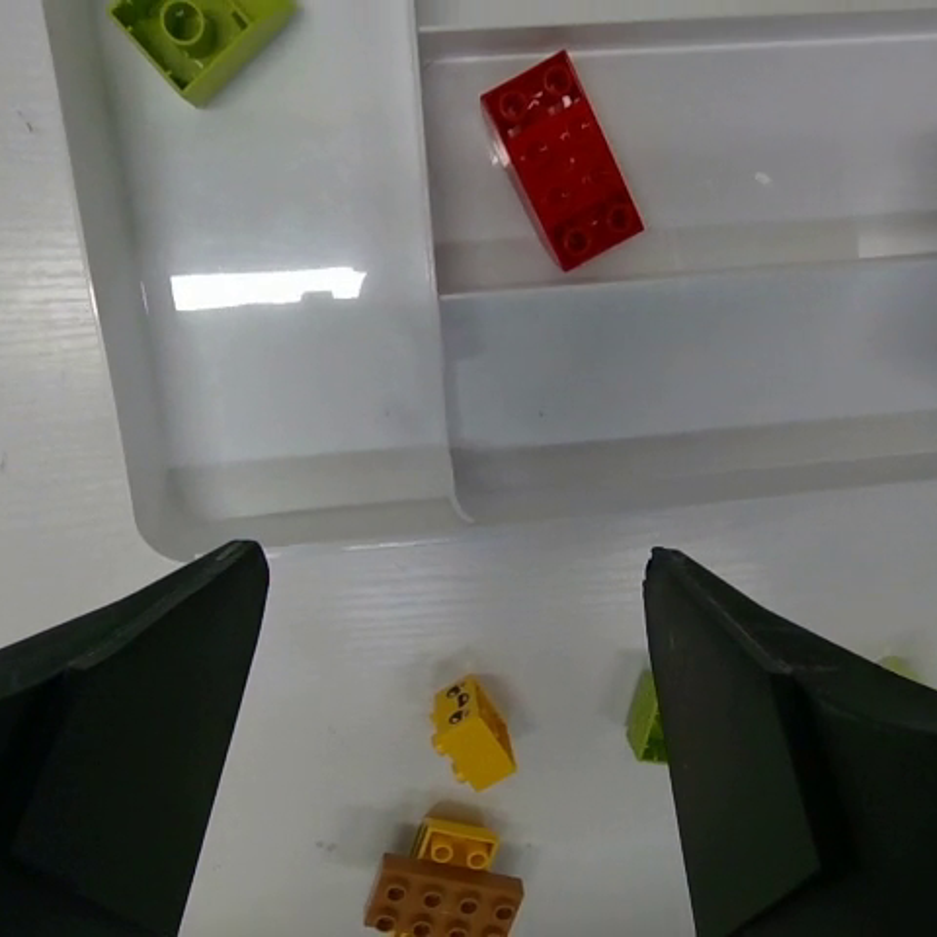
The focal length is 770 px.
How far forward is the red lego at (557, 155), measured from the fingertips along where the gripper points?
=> It's 16 centimeters.
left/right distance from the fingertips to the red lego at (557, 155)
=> Should be 3 centimeters right.
